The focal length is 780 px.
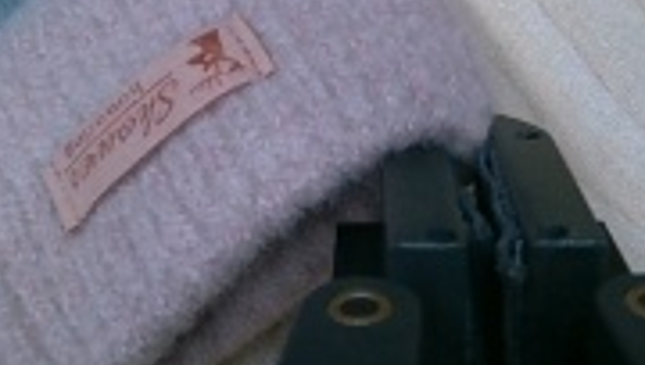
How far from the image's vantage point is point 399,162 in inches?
3.58

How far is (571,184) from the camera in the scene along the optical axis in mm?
85

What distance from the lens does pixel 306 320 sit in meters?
0.070

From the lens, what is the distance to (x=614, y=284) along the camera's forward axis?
7.3 centimetres

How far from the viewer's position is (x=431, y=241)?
0.077 meters

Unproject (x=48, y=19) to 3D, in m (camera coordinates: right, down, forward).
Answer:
(-0.043, -0.026, 0.125)

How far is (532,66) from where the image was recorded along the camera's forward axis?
0.132 meters

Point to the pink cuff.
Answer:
(173, 216)

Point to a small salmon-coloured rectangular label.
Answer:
(159,119)

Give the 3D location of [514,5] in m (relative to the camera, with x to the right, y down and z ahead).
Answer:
(0.034, -0.031, 0.134)

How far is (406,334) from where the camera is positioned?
68 mm

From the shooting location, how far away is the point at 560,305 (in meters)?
0.076
